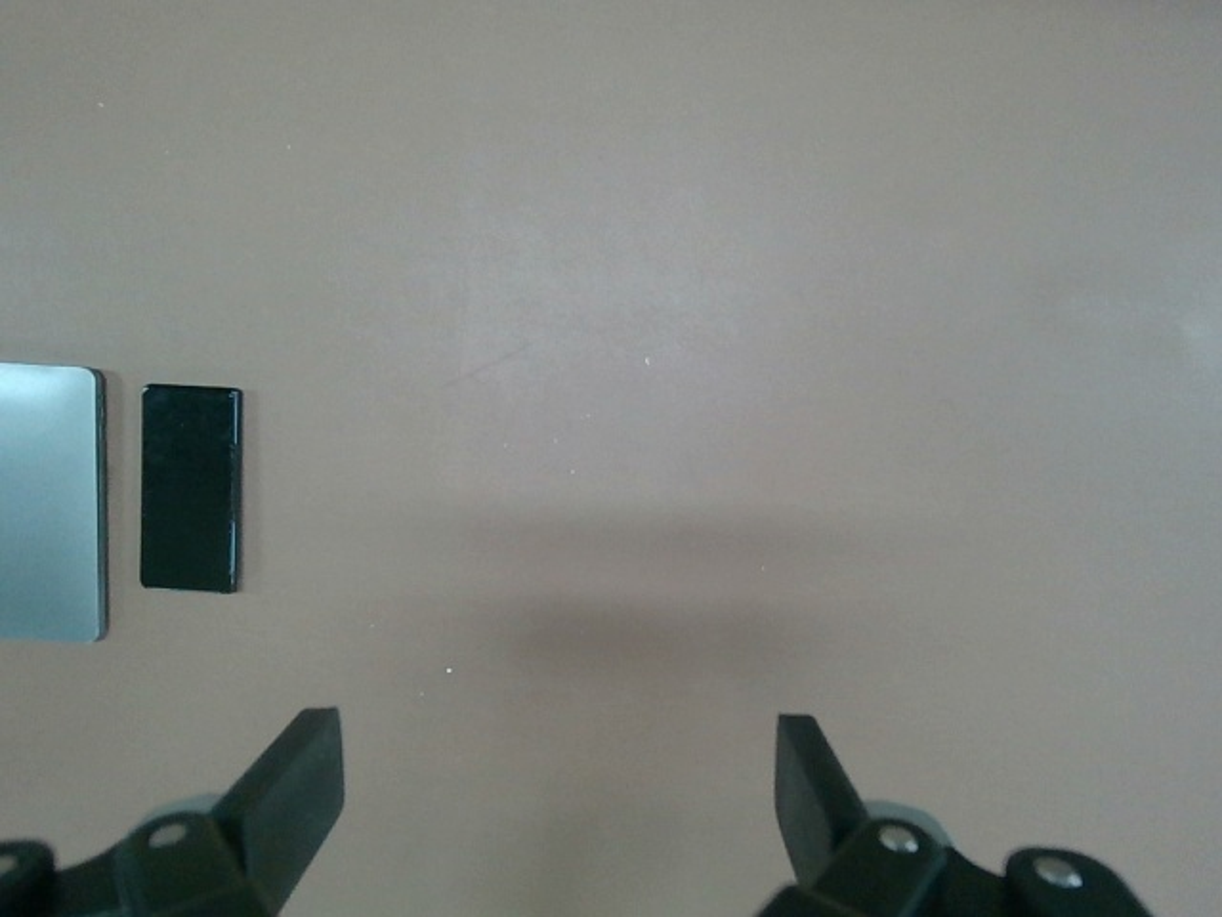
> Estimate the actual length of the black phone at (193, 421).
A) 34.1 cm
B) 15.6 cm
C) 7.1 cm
B
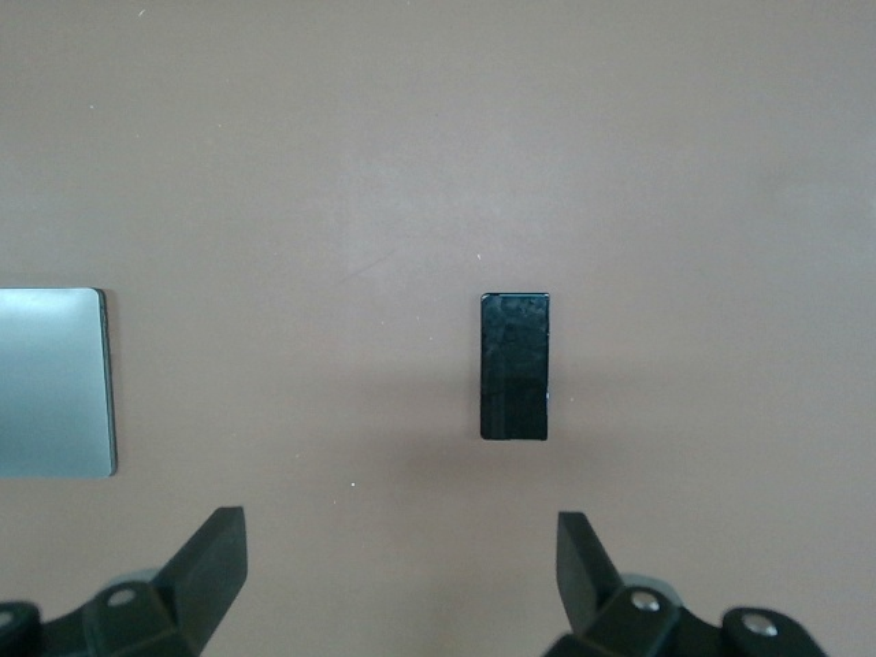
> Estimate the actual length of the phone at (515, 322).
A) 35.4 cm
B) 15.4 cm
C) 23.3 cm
B
